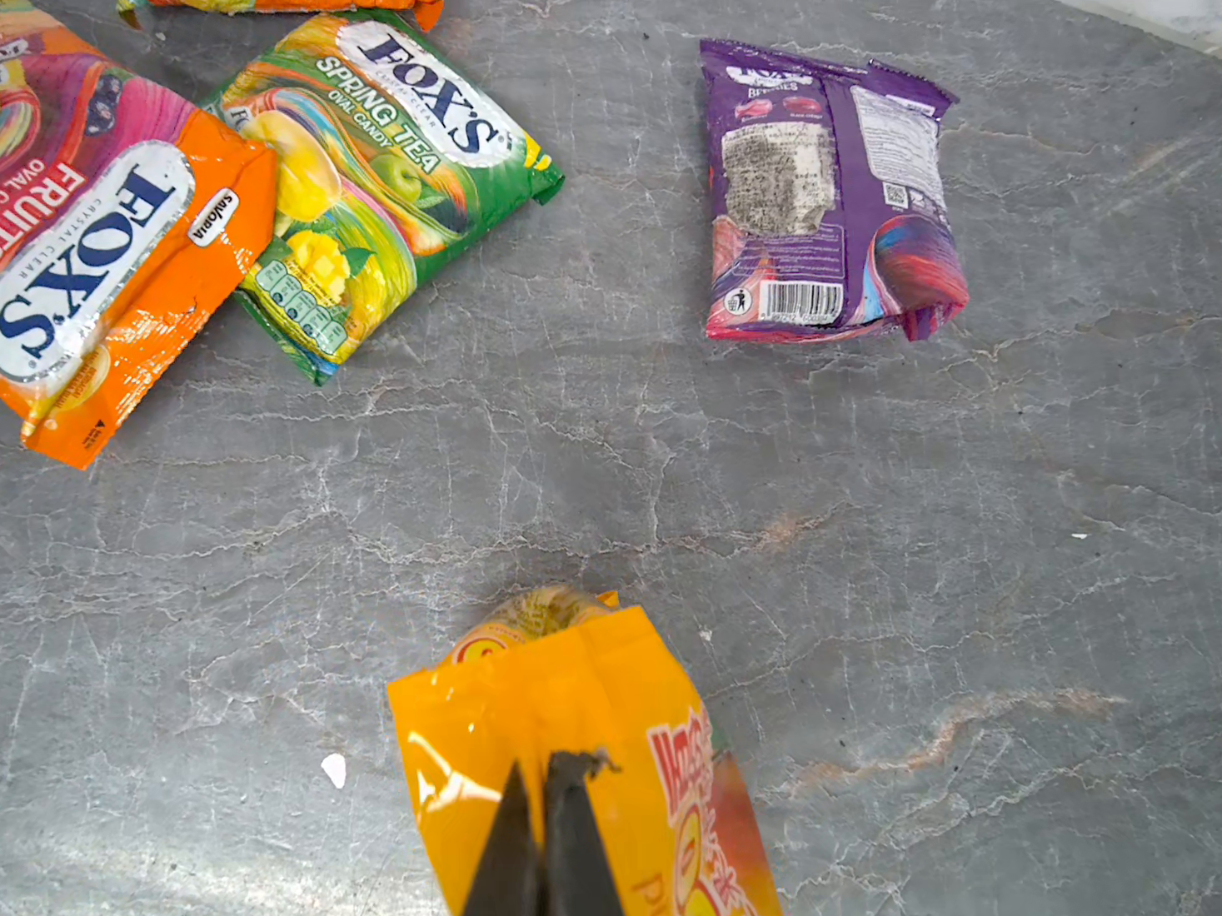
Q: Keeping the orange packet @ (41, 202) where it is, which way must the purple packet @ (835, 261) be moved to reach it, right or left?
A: Left.
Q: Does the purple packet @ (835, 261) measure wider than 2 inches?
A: Yep.
